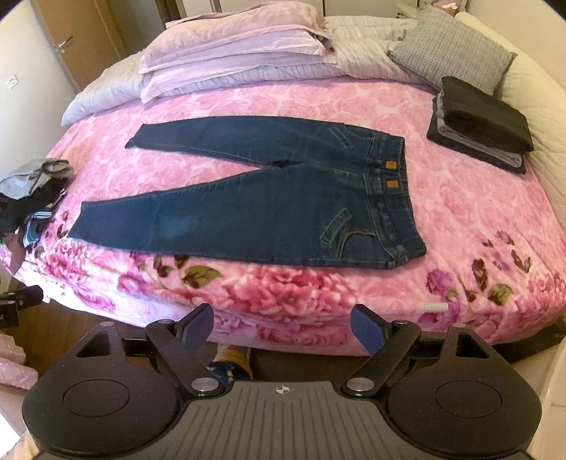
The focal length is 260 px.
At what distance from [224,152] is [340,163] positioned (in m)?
0.29

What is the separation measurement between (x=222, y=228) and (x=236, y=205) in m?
0.06

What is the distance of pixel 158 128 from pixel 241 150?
354mm

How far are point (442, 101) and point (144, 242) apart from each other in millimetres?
892

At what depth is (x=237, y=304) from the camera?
43.9cm

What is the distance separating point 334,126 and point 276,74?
29.8 cm

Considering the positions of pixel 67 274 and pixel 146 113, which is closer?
pixel 67 274

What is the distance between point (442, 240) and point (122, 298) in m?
0.69

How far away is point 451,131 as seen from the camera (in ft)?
1.80

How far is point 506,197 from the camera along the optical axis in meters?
0.48

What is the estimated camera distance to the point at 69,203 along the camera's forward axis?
611 mm

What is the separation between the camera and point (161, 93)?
777 millimetres

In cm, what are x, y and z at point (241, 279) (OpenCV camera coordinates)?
(-7.8, 6.3, 44.7)

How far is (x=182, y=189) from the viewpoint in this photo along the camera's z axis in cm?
56.5

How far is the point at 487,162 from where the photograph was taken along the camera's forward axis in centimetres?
53.8

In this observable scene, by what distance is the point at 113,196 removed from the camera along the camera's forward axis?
0.60 meters

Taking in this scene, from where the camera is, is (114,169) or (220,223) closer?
(220,223)

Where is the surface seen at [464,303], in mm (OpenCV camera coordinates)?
(330, 110, 387)

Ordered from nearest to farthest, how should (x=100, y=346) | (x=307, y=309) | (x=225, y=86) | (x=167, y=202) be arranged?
(x=100, y=346) → (x=307, y=309) → (x=167, y=202) → (x=225, y=86)

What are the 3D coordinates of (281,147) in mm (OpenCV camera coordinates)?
(-10, -230, 594)

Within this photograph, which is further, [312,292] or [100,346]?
[312,292]

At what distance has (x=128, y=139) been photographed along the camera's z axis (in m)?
0.72

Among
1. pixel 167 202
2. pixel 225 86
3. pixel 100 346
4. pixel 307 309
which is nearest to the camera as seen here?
pixel 100 346
